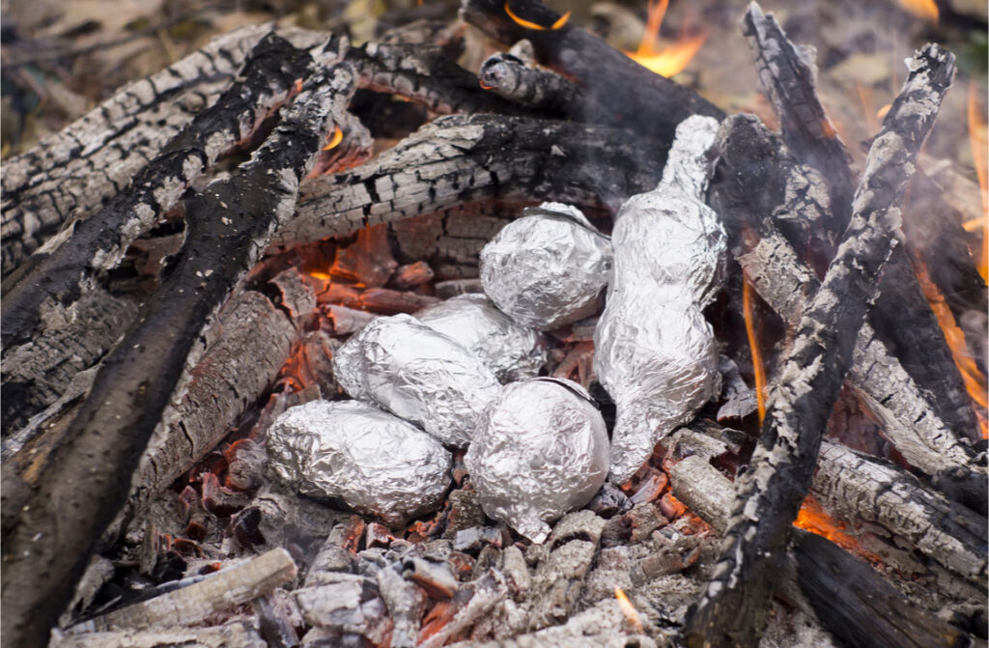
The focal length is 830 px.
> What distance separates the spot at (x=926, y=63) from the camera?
around 448 mm
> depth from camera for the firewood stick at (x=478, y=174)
around 526 mm
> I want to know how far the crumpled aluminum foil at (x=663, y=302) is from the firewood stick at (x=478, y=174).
around 152 mm
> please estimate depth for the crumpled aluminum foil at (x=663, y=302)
around 453 mm
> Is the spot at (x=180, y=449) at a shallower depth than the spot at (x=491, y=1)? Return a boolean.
true
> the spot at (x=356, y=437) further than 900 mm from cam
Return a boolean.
false
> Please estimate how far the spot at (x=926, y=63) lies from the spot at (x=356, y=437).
around 367 mm
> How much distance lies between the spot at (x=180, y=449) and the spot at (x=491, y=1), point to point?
around 389 mm
